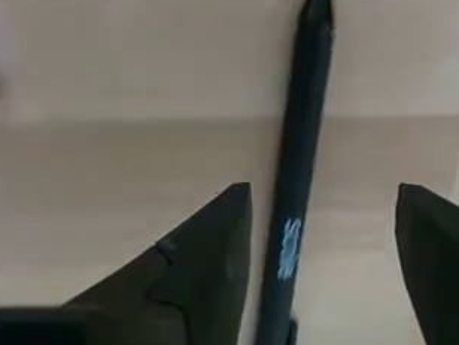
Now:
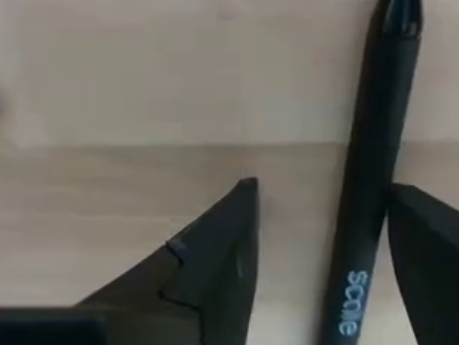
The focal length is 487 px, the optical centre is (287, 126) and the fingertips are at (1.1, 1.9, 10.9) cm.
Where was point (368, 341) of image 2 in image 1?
[303, 286]
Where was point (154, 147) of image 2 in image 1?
[126, 121]
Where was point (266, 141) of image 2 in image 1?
[214, 116]
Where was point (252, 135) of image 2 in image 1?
[203, 111]
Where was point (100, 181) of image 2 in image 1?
[81, 150]
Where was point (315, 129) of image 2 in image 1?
[253, 106]
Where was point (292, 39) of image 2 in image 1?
[237, 36]
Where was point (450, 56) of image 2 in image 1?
[358, 50]
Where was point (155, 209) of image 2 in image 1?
[125, 174]
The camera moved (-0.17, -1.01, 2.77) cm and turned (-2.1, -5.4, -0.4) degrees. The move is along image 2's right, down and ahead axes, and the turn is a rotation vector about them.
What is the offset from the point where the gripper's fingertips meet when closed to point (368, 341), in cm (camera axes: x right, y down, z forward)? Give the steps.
In image 1: (303, 286)
Lens distortion: small
With the camera's turn undone = (303, 286) rotated by (2.1, 5.4, 0.4) degrees = (348, 268)
Disparity in y = 268 - 341 = -73 px
Pixels from centre = 268 - 126 = 142 px
Depth = (focal length · move down - pixels from centre · move ahead) / disparity = (487 · (-1.01) - 142 · 2.77) / (-73) = (-491.87 - 393.34) / (-73) = -885.21 / (-73) = 12.1 cm
Right of the camera = (x - centre x) · depth / focal length = (368 - 287) · 12.1 / 487 = 2.0 cm
Down from the camera = (y - centre y) · depth / focal length = (341 - 126) · 12.1 / 487 = 5.3 cm
Offset = (right, down, depth) - fingertips = (2.0, 5.3, 12.1) - (1.1, 1.9, 10.9) = (0.9, 3.4, 1.2) cm
Would the fingertips close on that exact spot? no
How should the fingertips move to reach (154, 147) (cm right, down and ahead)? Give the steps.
In image 1: (126, 121)
Lens distortion: small
With the camera's turn undone = (126, 121) rotated by (2.1, 5.4, 0.4) degrees = (175, 103)
Disparity in y = 103 - 147 = -44 px
Pixels from centre = 103 - 126 = -23 px
Depth = (focal length · move down - pixels from centre · move ahead) / disparity = (487 · (-1.01) - (-23) · 2.77) / (-44) = (-491.87 - (-63.71)) / (-44) = -428.16 / (-44) = 9.7 cm
Right of the camera = (x - centre x) · depth / focal length = (154 - 287) · 9.7 / 487 = -2.6 cm
Down from the camera = (y - centre y) · depth / focal length = (147 - 126) · 9.7 / 487 = 0.4 cm
Offset = (right, down, depth) - fingertips = (-2.6, 0.4, 9.7) - (1.1, 1.9, 10.9) = (-3.7, -1.5, -1.2) cm
Would the fingertips close on that exact spot? maybe
